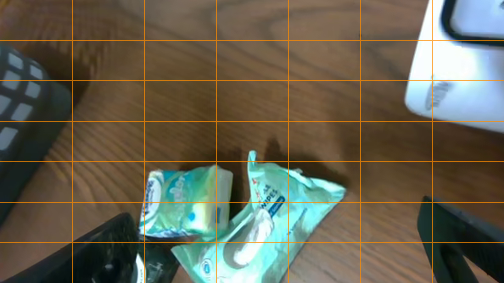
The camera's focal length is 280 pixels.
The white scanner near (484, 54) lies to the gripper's right.
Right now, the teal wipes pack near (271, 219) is 3.5 inches from the gripper tips.
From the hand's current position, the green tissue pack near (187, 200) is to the left.
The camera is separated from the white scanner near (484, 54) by 5.8 inches.
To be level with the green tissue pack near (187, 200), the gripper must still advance 4.0 inches.
